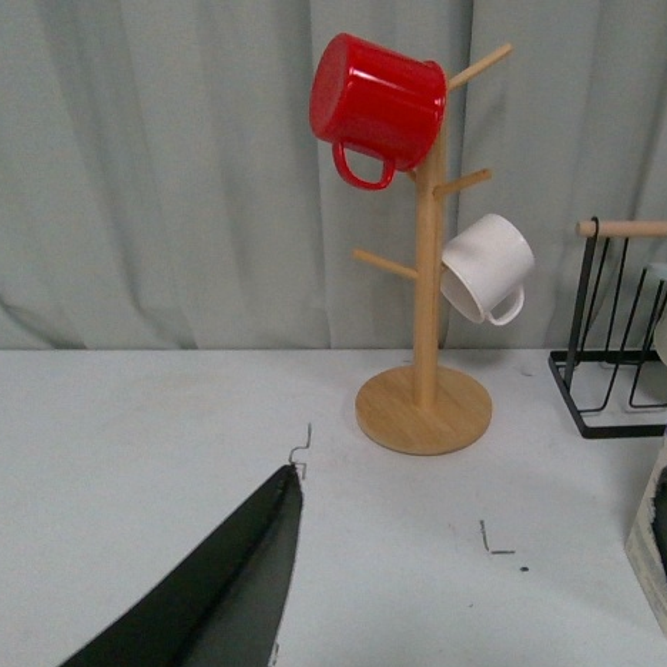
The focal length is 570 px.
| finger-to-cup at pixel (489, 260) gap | 379 millimetres. |
